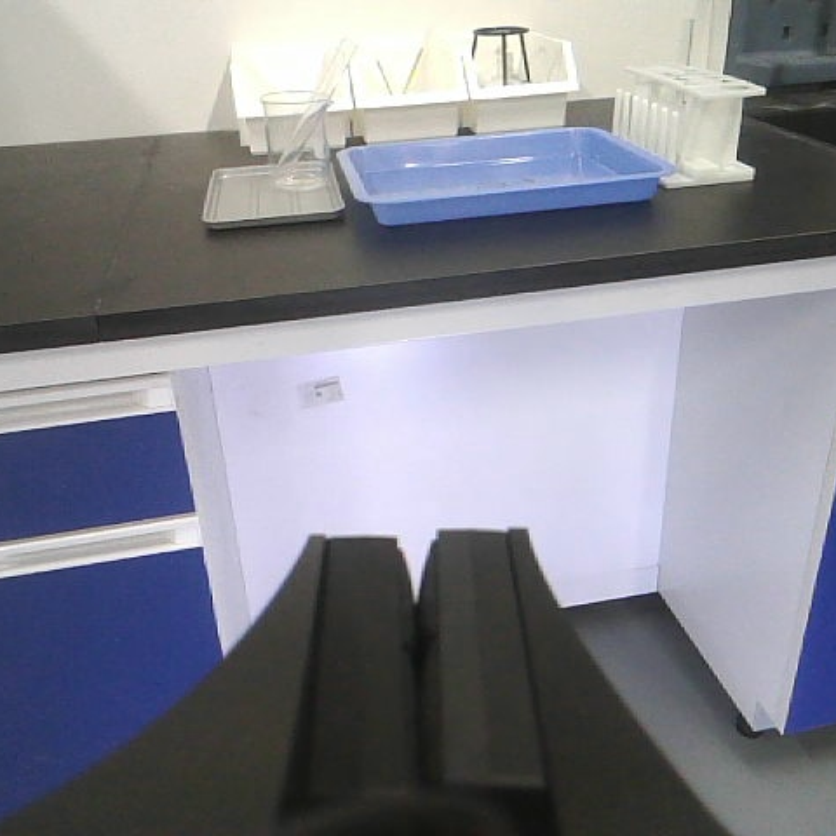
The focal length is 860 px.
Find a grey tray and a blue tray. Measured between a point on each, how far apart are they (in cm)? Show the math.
Grey tray: pixel (237, 202), depth ≈ 94.0 cm
Blue tray: pixel (505, 166), depth ≈ 103.7 cm
Difference across the image ≈ 31.0 cm
Depth difference = 103.7 − 94.0 = 9.7 cm
Distance = √(difference across the image² + depth difference²) = √(31.0² + 9.7²) = 32.5 cm
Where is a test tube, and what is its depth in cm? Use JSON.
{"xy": [338, 72], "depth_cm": 114.7}
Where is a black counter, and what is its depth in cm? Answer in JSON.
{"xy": [35, 237], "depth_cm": 86.2}
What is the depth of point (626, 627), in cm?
136.0
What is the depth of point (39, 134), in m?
1.292
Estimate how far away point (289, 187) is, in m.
0.966
